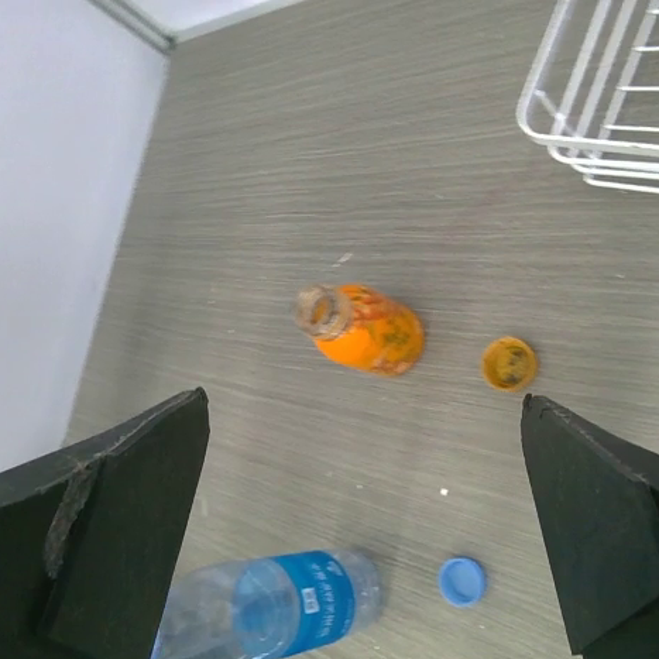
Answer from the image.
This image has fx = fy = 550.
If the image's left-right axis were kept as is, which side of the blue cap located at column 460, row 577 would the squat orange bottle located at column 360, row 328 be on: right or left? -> left
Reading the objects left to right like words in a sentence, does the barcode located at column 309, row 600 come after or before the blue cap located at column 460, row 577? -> before
